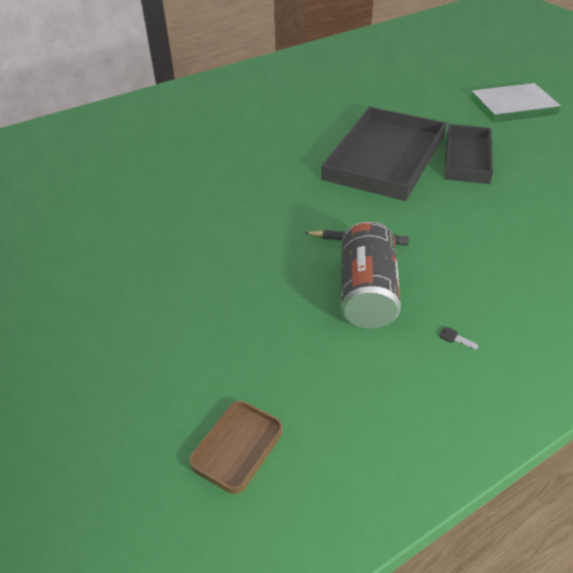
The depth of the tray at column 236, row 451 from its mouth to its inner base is 8 millimetres.
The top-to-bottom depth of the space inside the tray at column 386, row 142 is 22 millimetres.
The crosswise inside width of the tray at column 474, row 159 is 59 millimetres.
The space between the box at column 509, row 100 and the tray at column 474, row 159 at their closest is 56 millimetres.
